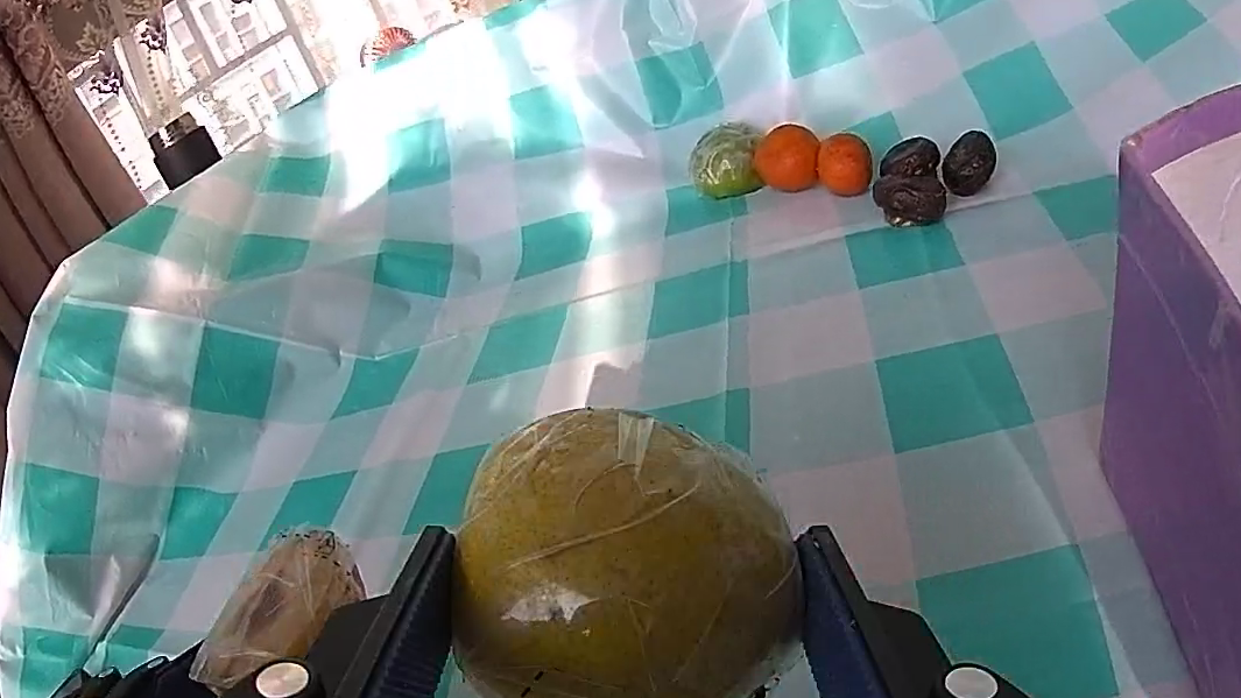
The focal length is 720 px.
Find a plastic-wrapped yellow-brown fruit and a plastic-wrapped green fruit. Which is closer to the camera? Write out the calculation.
Plastic-wrapped yellow-brown fruit: at (625, 562), depth ≈ 9.8 cm
Plastic-wrapped green fruit: at (723, 157), depth ≈ 45.7 cm
Comparison: 9.8 < 45.7
Answer: plastic-wrapped yellow-brown fruit
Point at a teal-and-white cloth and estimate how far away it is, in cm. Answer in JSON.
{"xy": [470, 241], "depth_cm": 54.0}
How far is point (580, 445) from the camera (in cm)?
11.3
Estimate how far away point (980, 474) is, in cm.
23.1
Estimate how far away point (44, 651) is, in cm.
32.8
